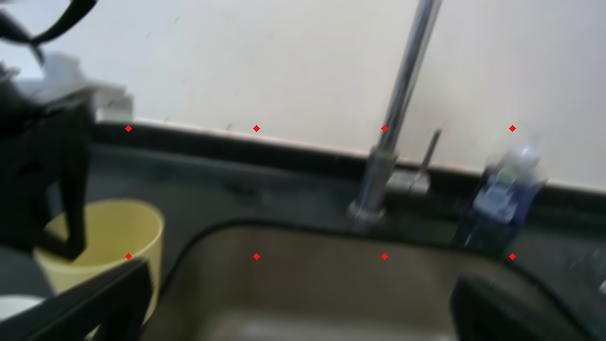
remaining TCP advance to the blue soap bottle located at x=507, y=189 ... 308 millimetres.
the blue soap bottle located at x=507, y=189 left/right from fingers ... Right: 284 millimetres.
